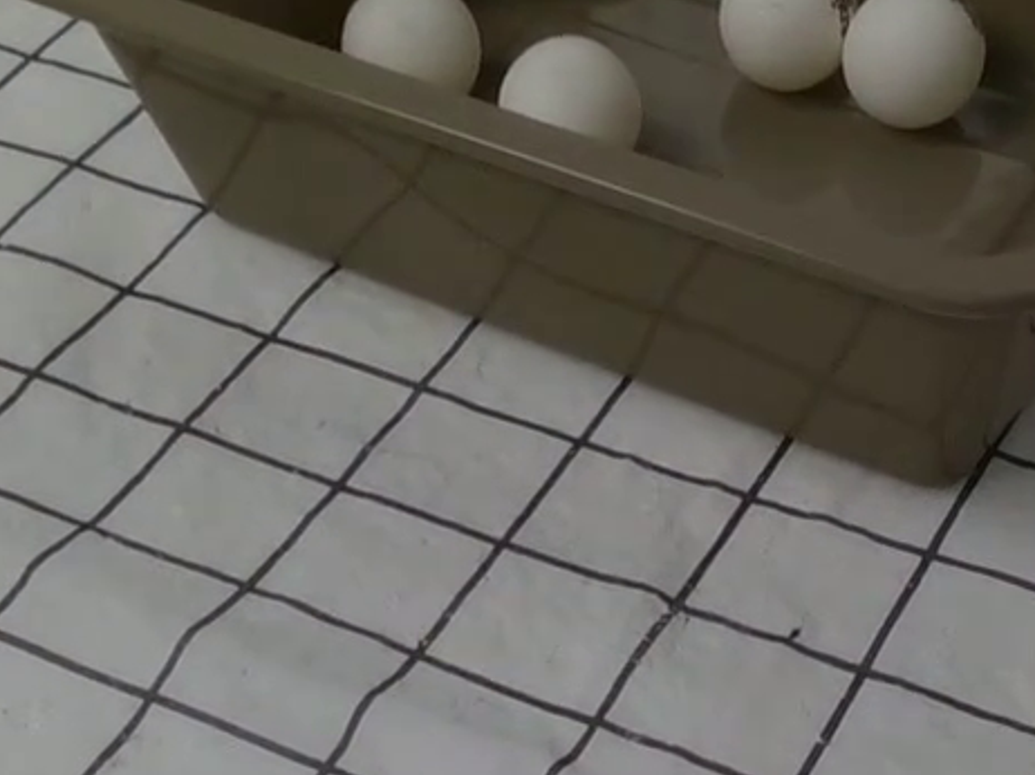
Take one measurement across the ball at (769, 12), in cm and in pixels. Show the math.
Actual span ~ 3.8 cm
Endpoints: (723, 0), (846, 33)
Span in pixels = sqrt((846 - 723)**2 + (33 - 0)**2) = 127 px
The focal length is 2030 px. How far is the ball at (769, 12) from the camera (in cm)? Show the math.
Depth = focal length * actual span / span in pixels = 2030 * 3.8 / 127 = 60.7 cm
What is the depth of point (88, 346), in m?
0.563
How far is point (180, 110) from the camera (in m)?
0.547
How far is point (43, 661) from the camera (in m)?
0.488
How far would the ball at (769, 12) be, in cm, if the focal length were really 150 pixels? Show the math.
Depth = focal length * actual span / span in pixels = 150 * 3.8 / 127 = 4.5 cm
